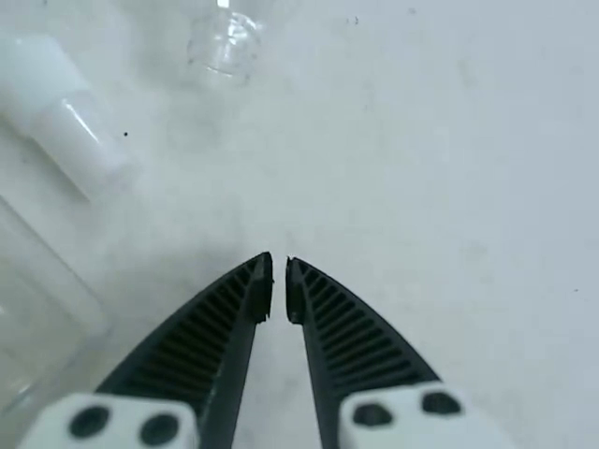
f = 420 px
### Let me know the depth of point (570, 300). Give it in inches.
7.8 in

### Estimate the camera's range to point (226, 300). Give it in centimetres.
11.2 cm

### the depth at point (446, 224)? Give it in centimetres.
17.6 cm

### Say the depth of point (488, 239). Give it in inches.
7.2 in

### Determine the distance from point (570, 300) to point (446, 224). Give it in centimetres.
7.7 cm

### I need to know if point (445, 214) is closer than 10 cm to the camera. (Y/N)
N

